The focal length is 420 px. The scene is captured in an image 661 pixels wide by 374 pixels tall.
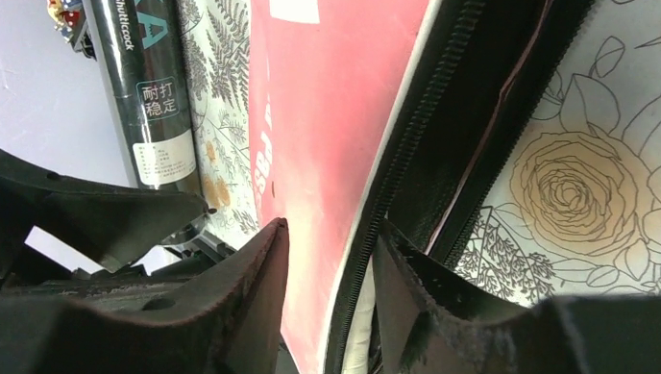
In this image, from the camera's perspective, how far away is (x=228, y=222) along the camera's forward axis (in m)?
0.40

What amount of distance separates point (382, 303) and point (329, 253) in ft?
0.15

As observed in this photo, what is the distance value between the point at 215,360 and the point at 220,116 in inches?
11.56

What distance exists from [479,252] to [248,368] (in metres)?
0.10

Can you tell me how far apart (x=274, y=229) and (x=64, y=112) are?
66.0cm

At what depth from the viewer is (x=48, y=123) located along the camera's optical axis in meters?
0.63

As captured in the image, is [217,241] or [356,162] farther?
[217,241]

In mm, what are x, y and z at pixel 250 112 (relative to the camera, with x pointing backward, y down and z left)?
(-223, -40, 43)

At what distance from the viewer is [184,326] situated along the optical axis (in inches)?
2.02

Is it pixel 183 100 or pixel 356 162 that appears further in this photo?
pixel 183 100

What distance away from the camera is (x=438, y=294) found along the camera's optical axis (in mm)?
81

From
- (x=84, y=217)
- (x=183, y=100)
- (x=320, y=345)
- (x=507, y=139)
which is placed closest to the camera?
(x=507, y=139)

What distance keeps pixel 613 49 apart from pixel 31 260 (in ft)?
0.89

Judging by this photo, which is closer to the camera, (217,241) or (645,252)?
(645,252)

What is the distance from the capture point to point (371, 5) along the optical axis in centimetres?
11.1

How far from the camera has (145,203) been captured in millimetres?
226

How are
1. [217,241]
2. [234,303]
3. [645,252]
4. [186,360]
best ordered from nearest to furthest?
1. [186,360]
2. [234,303]
3. [645,252]
4. [217,241]

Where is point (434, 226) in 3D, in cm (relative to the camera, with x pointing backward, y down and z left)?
(-15.5, 1.5, -3.9)

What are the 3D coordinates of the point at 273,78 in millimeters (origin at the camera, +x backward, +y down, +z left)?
(-173, -45, 24)

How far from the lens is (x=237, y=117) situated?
0.31m

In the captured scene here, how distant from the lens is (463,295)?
0.260ft

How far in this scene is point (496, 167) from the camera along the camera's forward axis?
139mm

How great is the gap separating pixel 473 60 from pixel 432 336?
7.4 centimetres
